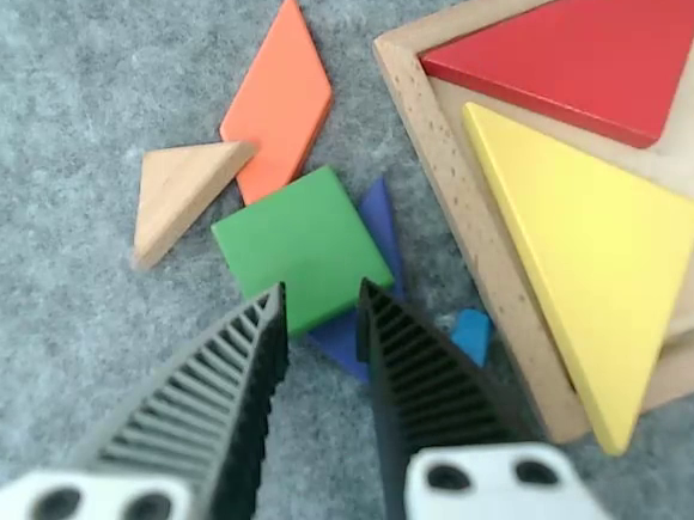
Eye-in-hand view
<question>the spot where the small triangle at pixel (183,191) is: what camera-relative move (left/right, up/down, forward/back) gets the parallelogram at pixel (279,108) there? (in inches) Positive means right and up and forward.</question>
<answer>(-1, -1, 0)</answer>
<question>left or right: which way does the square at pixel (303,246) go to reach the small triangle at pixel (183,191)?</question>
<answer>left</answer>
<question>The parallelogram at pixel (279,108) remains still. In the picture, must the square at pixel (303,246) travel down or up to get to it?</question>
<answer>up</answer>
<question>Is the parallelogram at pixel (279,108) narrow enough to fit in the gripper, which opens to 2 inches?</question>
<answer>Yes.</answer>
